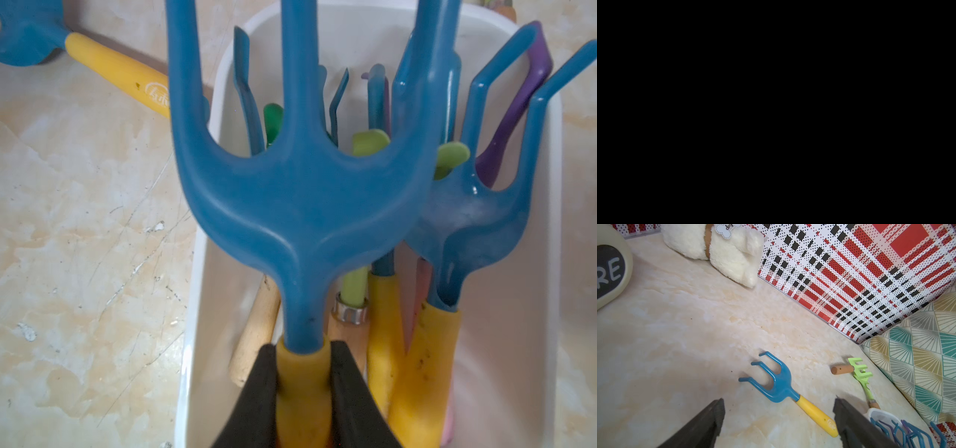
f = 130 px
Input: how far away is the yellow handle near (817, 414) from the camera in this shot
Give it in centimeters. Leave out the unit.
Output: 24.0
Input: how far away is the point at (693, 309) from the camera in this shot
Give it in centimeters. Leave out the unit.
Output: 24.5
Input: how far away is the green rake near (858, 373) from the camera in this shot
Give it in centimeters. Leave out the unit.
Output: 41.4
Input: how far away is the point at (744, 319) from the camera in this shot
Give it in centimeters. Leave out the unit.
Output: 30.3
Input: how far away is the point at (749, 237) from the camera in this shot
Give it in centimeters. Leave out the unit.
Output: 27.1
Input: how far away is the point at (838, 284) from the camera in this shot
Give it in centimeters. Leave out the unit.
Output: 50.7
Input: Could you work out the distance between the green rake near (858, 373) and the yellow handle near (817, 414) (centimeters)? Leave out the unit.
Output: 25.9
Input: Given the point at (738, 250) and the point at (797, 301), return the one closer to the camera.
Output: point at (738, 250)
